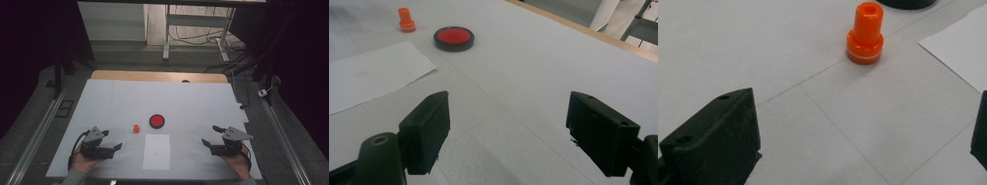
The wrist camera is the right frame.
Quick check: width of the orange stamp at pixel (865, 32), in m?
0.023 m.

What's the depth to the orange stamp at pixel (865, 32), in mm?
178 mm.

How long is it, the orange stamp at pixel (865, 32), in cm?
3.9 cm.

